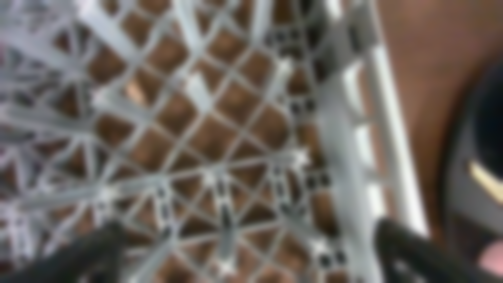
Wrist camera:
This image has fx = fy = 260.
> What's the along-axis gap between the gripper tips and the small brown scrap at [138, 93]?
approx. 159 mm
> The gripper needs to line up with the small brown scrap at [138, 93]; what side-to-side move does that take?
left: 104 mm
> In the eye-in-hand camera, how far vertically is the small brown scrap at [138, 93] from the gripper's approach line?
up: 9 mm
